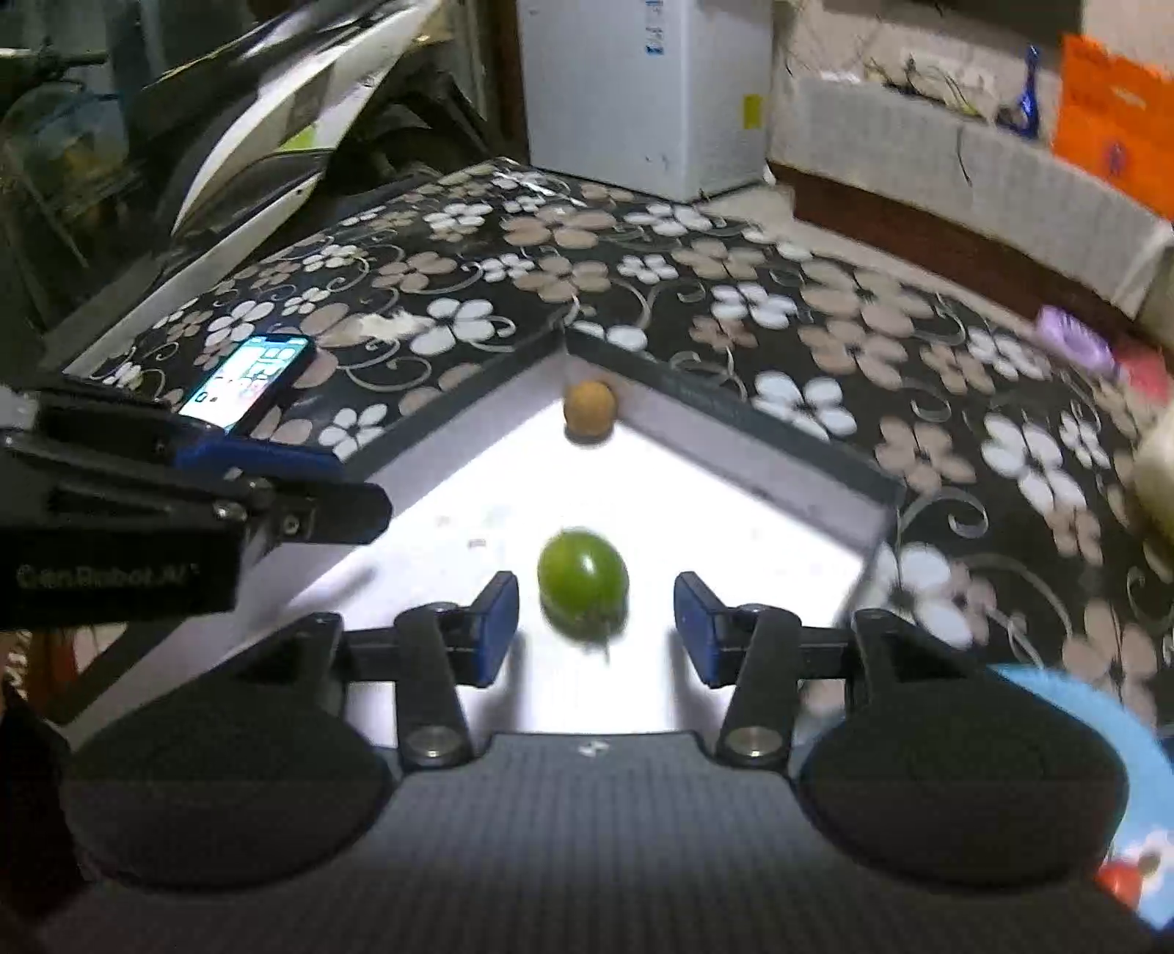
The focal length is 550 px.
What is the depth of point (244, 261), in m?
0.845
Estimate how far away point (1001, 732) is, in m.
0.047
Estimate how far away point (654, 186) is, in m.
1.719
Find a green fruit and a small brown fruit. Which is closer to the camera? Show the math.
Green fruit: pixel (580, 568), depth ≈ 15.2 cm
Small brown fruit: pixel (588, 405), depth ≈ 24.6 cm
Compare the depths: 15.2 < 24.6
Answer: green fruit
